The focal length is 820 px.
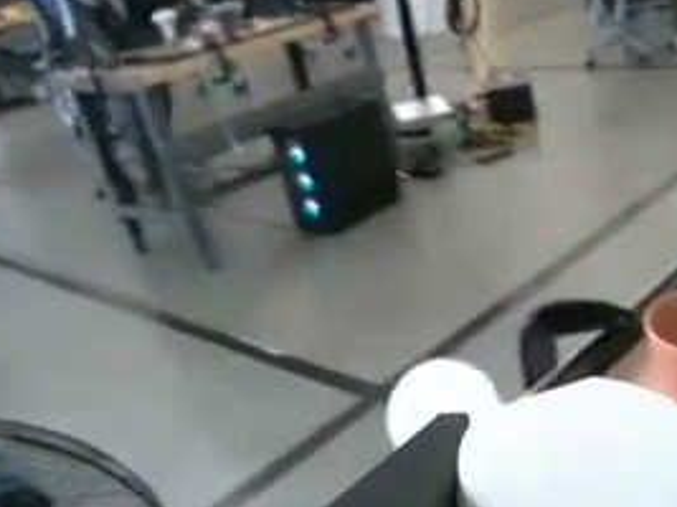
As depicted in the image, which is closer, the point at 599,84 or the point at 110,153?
the point at 110,153

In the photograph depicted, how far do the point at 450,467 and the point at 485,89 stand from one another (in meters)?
4.775

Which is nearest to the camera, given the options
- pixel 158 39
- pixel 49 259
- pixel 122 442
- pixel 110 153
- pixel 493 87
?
pixel 122 442

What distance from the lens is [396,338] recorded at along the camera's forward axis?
2651mm

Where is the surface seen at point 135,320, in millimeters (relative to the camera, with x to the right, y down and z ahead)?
(-757, 267, 3356)

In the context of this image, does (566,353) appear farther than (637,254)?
No

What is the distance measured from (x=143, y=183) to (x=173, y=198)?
566 millimetres

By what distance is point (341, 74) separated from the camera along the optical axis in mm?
4244

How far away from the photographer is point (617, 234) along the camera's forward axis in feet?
9.853

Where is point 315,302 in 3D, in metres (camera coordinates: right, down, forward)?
(-0.072, 0.186, 3.100)

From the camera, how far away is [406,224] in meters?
3.636

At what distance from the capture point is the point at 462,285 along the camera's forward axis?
290.9 cm

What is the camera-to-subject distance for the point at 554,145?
420.6cm

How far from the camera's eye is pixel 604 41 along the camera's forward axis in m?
5.452

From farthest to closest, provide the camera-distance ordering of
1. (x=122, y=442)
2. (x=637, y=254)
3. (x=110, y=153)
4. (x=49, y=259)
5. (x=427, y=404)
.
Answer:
(x=49, y=259) > (x=110, y=153) > (x=637, y=254) > (x=122, y=442) > (x=427, y=404)

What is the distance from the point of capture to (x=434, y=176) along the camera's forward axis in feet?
13.627

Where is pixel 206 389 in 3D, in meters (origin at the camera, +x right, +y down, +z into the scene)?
(-0.398, 0.427, 2.662)

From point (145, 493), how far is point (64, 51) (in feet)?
8.405

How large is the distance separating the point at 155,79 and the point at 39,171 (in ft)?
9.247

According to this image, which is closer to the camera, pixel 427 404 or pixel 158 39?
pixel 427 404

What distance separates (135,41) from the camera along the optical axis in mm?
3584

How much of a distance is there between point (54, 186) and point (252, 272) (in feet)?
8.437

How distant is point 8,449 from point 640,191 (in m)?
2.664
